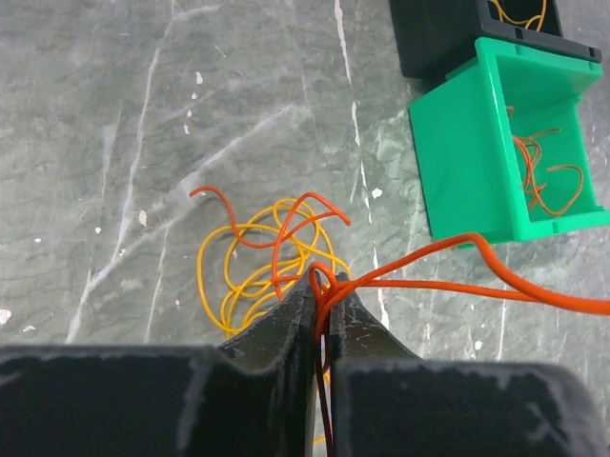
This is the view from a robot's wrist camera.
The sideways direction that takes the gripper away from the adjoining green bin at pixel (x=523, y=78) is left.
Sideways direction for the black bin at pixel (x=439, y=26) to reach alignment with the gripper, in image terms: left.
